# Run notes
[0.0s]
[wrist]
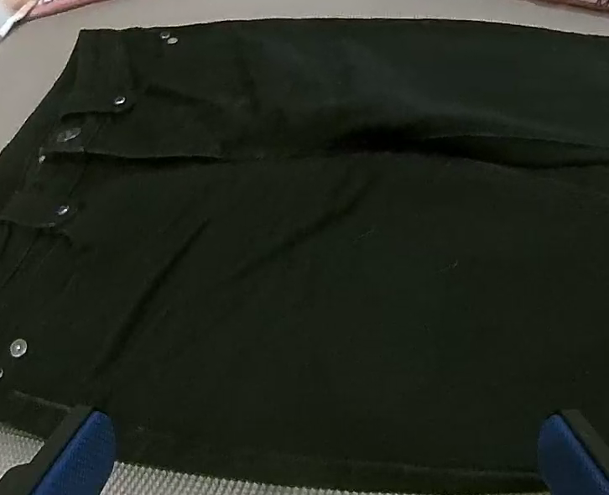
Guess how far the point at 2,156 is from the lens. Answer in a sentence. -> The point at 2,156 sits 33.2 cm from the camera.
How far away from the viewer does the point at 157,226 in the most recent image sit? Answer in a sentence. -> The range from the camera to the point at 157,226 in the most recent image is 27.3 cm.
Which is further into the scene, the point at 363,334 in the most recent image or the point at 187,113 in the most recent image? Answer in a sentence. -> From the camera's viewpoint, the farther of the point at 363,334 in the most recent image and the point at 187,113 in the most recent image is the point at 187,113 in the most recent image.
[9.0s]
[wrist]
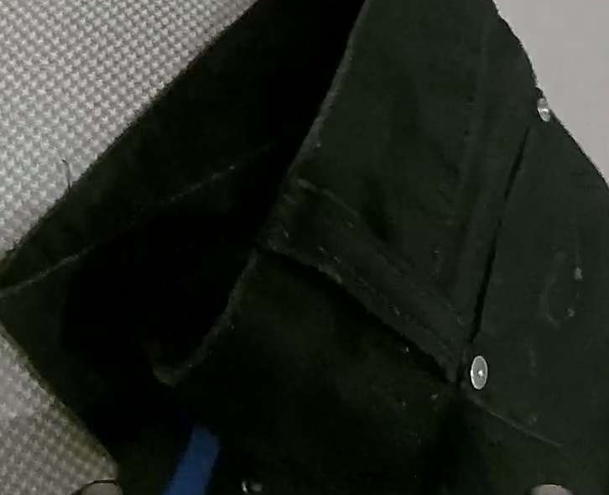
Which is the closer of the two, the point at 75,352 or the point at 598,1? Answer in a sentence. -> Measured from the camera, the closer of the point at 75,352 and the point at 598,1 is the point at 75,352.
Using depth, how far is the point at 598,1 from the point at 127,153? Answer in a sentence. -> Taking depth into account, the point at 598,1 and the point at 127,153 are 37.5 cm apart.
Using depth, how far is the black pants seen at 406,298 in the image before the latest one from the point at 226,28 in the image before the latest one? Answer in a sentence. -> The black pants seen at 406,298 in the image before the latest one and the point at 226,28 in the image before the latest one sit about 32.1 cm from each other.
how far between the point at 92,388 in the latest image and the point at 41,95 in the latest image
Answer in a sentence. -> In the real scene, the point at 92,388 in the latest image and the point at 41,95 in the latest image are separated by 7.9 cm, point to point.
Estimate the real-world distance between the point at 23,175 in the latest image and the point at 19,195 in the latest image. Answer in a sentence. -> The vector from the point at 23,175 in the latest image to the point at 19,195 in the latest image has a length of 0.5 cm.
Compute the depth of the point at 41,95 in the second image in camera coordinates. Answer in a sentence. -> The point at 41,95 in the second image has a depth from the camera of 12.4 cm.
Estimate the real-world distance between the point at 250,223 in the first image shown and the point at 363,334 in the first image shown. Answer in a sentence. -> Measured point to point, the point at 250,223 in the first image shown and the point at 363,334 in the first image shown are 8.7 cm apart.
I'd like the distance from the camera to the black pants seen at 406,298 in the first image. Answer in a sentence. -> The black pants seen at 406,298 in the first image appears at a camera distance of 23.6 cm.
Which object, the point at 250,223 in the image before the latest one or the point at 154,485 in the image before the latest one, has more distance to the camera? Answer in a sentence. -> From the camera's viewpoint, the farther of the point at 250,223 in the image before the latest one and the point at 154,485 in the image before the latest one is the point at 250,223 in the image before the latest one.
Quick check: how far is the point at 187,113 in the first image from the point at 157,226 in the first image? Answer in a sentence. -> Measured point to point, the point at 187,113 in the first image and the point at 157,226 in the first image are 10.7 cm apart.
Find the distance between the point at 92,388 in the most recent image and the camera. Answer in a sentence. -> From the look of it, the point at 92,388 in the most recent image is 11.7 cm from the camera.
